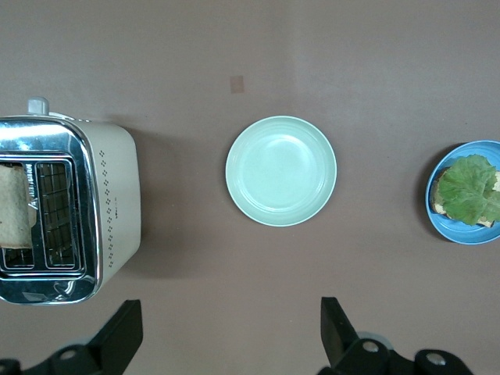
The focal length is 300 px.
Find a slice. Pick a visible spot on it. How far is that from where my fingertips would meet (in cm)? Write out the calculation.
Where the fingertips would meet: at (233, 305), depth ~ 16.4 cm
Slice: at (16, 207), depth ~ 38.2 cm
Ahead = object depth - fingertip depth = 38.2 - 16.4 = 21.8 cm
Right of the fingertips ~ -29.1 cm
Down from the fingertips ~ -4.1 cm
Straight-line distance = sqrt(ahead**2 + right**2 + down**2) = sqrt(21.8**2 + (-29.1)**2 + (-4.1)**2) = 36.6 cm
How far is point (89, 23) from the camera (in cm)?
51.3
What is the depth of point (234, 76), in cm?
53.5
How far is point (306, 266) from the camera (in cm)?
59.7
